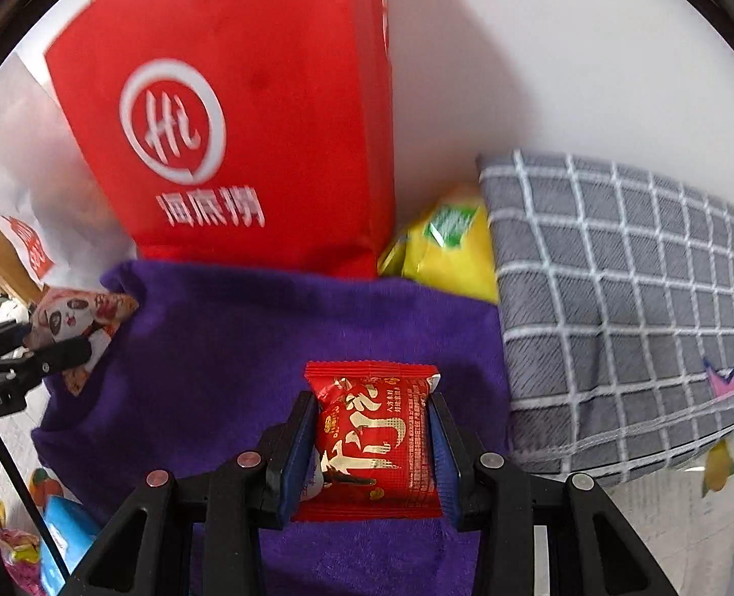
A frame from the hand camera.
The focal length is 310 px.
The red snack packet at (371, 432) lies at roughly 0.10 m from the camera.
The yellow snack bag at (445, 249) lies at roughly 0.20 m from the camera.
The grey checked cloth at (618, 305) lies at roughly 0.16 m from the camera.
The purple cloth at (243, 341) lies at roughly 0.22 m from the camera.
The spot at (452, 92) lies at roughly 0.19 m from the camera.
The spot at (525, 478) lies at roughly 0.06 m from the camera.
